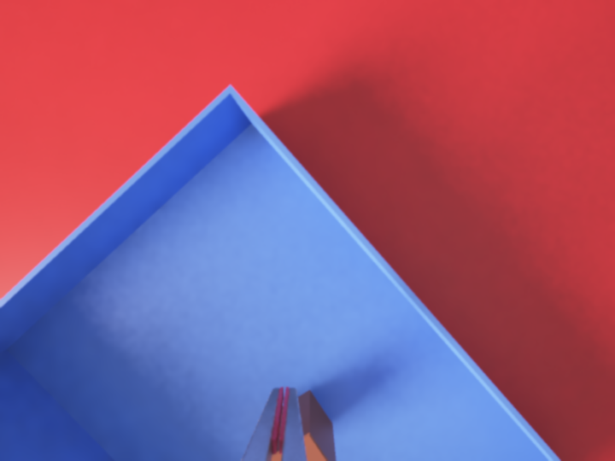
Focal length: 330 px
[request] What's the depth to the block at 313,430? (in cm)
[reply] 16.1
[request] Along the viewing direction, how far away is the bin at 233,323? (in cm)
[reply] 19.0
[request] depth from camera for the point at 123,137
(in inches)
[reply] 7.3
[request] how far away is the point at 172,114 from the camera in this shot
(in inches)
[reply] 7.2
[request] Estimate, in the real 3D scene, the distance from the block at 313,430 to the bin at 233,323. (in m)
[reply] 0.070
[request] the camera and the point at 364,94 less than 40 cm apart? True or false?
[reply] true
